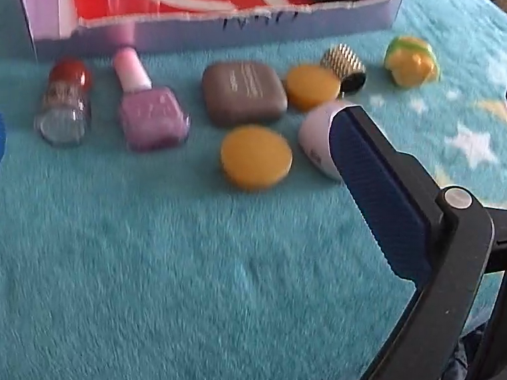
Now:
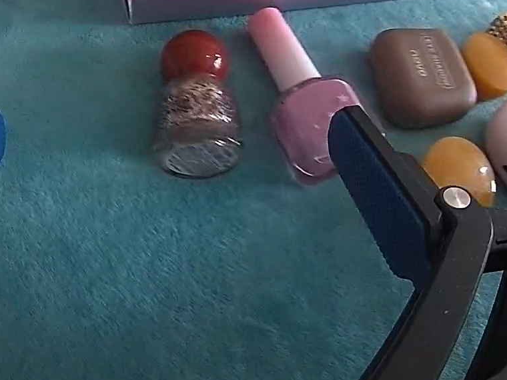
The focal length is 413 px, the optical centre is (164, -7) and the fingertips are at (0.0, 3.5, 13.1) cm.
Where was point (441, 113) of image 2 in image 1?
[252, 114]
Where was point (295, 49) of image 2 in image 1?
[138, 72]
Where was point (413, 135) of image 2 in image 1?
[231, 132]
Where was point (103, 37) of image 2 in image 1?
[21, 68]
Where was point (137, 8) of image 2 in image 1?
[38, 48]
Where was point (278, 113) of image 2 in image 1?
[121, 110]
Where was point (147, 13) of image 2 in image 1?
[46, 52]
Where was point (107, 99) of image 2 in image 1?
[16, 102]
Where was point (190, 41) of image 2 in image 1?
[65, 64]
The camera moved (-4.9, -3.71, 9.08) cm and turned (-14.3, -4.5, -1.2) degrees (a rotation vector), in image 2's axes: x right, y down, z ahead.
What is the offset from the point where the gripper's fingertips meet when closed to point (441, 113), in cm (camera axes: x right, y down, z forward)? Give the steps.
Same point in image 1: (252, 114)
Lens distortion: too large to triangulate
Depth ≈ 13.8 cm
Right of the camera ≈ 11.6 cm
Down from the camera ≈ 5.0 cm
Offset = (right, down, depth) - fingertips = (11.6, 5.0, 13.8) - (0.0, 3.5, 13.1) = (11.6, 1.5, 0.7) cm
Would closing now pinch that exact spot? no
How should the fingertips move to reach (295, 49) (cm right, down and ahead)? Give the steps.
Same point in image 1: (138, 72)
Lens distortion: small
Without the rotation = (138, 72) rotated by (14.3, 4.5, 1.2) degrees = (170, -32)
Shift in x = 170 - 295 = -125 px
Pixels from centre = 170 - 164 = 6 px
Depth = (focal length · move right - pixels from centre · move ahead) / shift = (413 · (-4.9) - 6 · 9.08) / (-125) = (-2023.7 - 54.48) / (-125) = -2078.18 / (-125) = 16.6 cm
Right of the camera ≈ 5.5 cm
Down from the camera ≈ 2.3 cm
Offset = (right, down, depth) - fingertips = (5.5, 2.3, 16.6) - (0.0, 3.5, 13.1) = (5.5, -1.2, 3.5) cm
Would closing now pinch that exact spot? no
